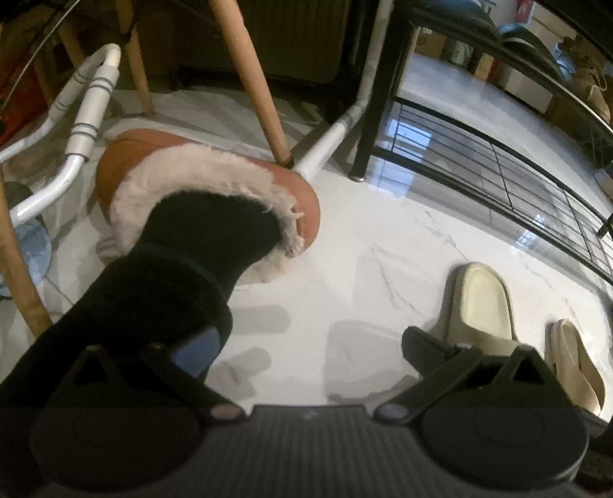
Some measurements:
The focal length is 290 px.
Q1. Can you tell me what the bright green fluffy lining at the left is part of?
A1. The fluffy lining is cream, not green, and it is in a brown slipper-like item.

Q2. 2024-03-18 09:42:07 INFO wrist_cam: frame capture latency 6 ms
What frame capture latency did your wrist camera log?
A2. 6 ms

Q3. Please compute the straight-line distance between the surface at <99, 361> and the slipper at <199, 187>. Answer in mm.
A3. 164 millimetres

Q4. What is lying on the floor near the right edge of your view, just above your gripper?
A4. A pair of beige slippers

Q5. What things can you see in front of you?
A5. Slippers, a metal rack, white tubing, wooden legs, a marble-look floor

